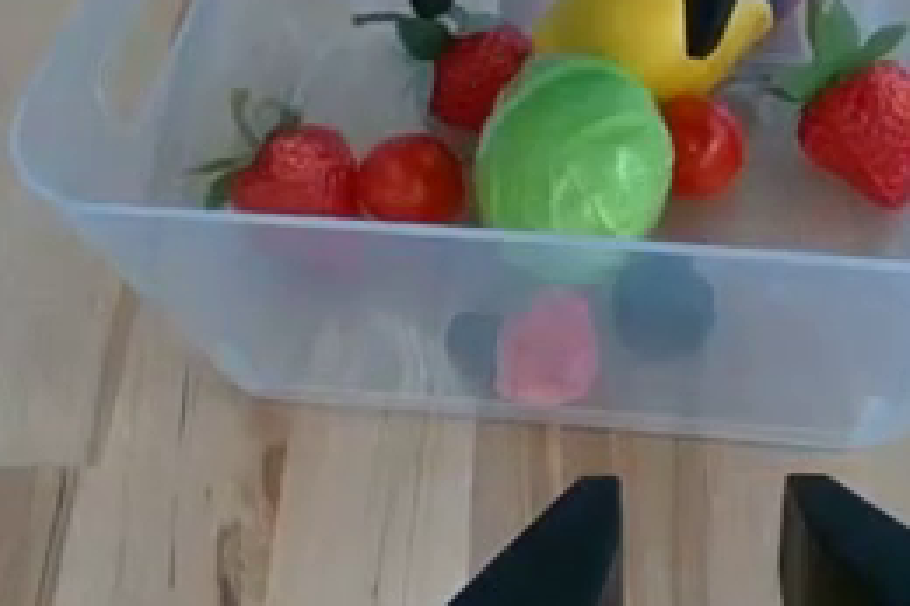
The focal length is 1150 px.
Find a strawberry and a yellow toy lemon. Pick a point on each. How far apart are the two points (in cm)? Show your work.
Strawberry: at (855, 92), depth ~ 28.5 cm
Yellow toy lemon: at (614, 12), depth ~ 27.7 cm
Offset in the image plane ~ 6.3 cm
Depth offset = 28.5 - 27.7 = 0.8 cm
Straight-line distance = sqrt(offset in the image plane**2 + depth offset**2) = sqrt(6.3**2 + 0.8**2) = 6.4 cm
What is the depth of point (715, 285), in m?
0.21
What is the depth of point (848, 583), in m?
0.08
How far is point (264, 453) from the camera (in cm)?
26.6
